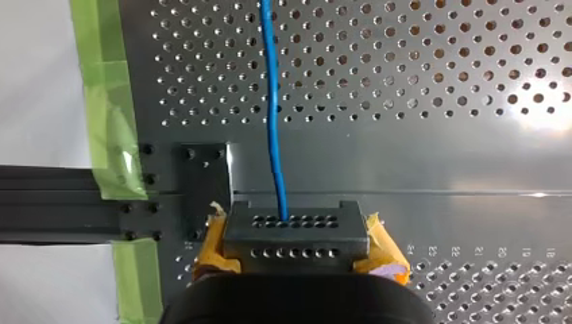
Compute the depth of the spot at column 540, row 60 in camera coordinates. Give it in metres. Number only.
0.33
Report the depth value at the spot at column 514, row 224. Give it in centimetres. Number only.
36
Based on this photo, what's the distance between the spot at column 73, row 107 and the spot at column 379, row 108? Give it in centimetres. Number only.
30
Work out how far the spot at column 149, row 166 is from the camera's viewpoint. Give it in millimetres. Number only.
405
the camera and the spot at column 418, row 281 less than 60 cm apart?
Yes
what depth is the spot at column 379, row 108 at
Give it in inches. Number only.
14
